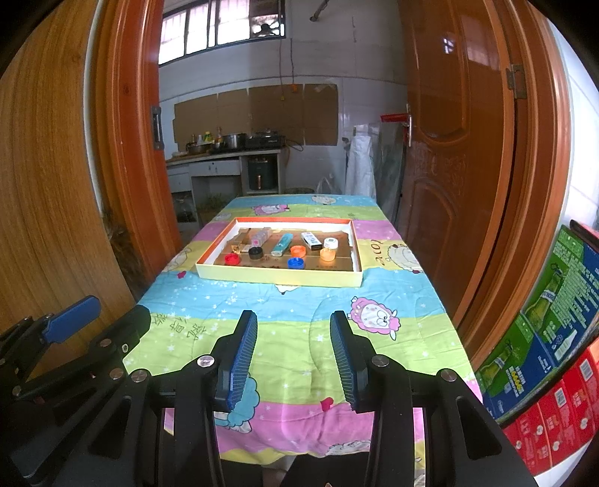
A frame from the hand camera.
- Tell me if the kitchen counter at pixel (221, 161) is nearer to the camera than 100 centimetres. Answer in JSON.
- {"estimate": false}
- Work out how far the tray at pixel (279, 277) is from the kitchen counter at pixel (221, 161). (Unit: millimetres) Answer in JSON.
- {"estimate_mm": 1725}
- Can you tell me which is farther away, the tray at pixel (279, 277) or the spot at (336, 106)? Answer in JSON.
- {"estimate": "spot at (336, 106)"}
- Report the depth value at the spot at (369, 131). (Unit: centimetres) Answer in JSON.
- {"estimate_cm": 200.4}
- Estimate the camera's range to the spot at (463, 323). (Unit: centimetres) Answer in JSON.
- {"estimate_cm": 61.1}
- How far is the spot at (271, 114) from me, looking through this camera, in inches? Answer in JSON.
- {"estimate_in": 78.6}
